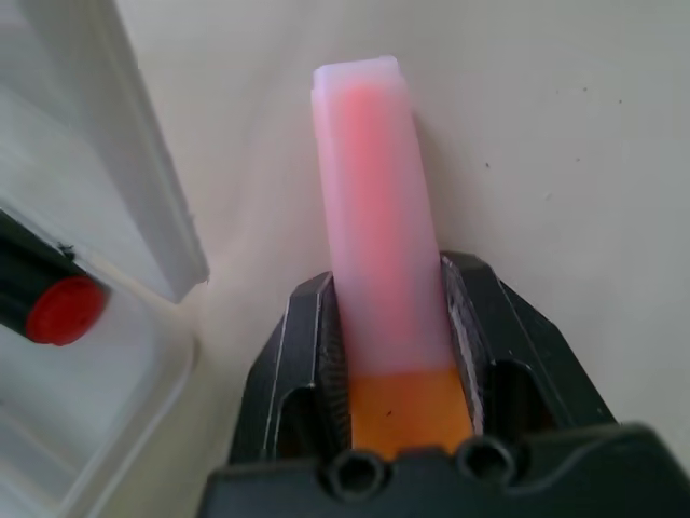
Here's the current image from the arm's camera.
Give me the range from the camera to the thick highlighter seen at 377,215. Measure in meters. 0.097 meters
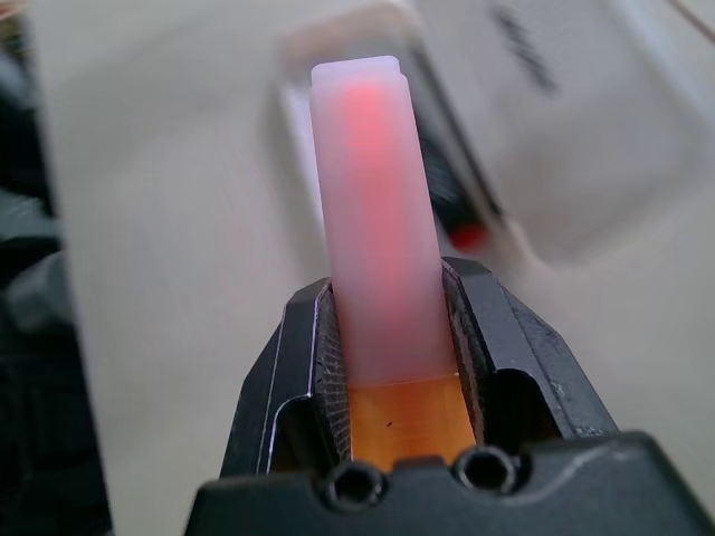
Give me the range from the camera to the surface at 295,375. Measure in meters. 0.067 meters
